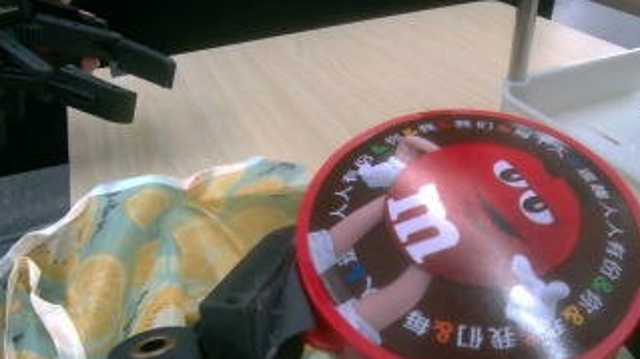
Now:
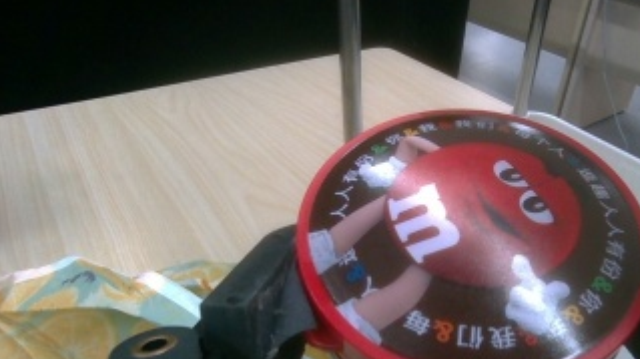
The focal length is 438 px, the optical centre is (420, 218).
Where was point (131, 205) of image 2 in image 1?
[280, 132]
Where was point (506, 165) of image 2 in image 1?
moved
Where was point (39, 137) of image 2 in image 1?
[190, 76]
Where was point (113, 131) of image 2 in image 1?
[252, 71]
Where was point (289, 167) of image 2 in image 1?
[420, 103]
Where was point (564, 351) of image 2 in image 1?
moved
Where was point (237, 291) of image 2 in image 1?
on the gripper
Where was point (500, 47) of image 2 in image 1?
[586, 17]
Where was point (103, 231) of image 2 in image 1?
[260, 152]
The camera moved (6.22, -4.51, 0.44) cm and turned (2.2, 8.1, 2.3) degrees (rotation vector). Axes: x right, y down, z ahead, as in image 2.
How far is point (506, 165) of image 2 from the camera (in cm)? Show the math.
Same point in image 1: it moved, so can't triangulate
Estimated depth ≈ 9.2 cm
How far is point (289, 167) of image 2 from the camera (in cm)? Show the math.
Same point in image 1: (420, 103)
Lens distortion: small
Corrected for the turn = (420, 103) rotated by (-2.2, -8.1, -2.3) degrees = (354, 121)
Disparity in x = 354 − 289 = 65 px
Pixels from centre = 354 − 420 = -66 px
Depth = (focal length × move right − pixels from centre × move ahead) ÷ disparity = (438 × 6.22 − (-66) × 0.44) ÷ 65 = (2724.36 − (-29.04)) ÷ 65 = 2753.4 ÷ 65 = 42.4 cm
